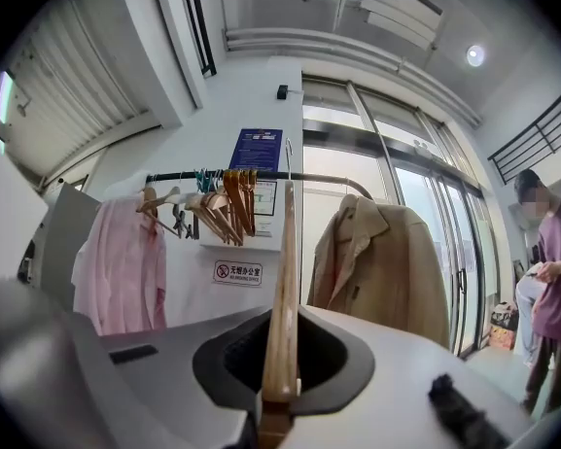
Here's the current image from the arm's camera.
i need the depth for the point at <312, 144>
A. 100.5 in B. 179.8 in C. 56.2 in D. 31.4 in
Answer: C
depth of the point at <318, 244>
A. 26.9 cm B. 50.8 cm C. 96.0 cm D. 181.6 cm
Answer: B
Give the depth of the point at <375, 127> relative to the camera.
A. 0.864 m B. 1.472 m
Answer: B
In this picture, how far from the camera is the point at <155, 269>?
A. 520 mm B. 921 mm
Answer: A
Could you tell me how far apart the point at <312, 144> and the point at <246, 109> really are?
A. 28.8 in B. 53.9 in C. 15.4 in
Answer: A
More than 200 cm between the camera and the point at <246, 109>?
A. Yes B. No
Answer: B
